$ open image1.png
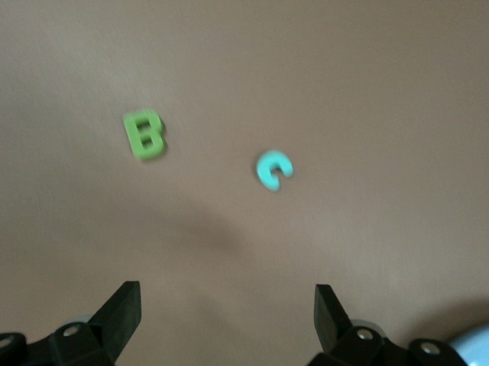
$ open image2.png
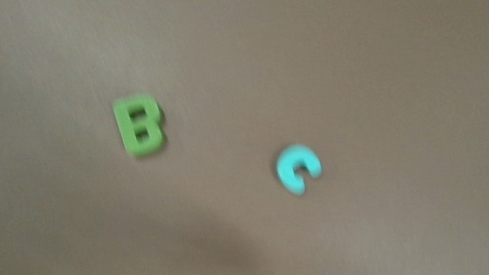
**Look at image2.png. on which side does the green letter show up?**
Left.

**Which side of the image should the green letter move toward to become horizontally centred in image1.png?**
Right.

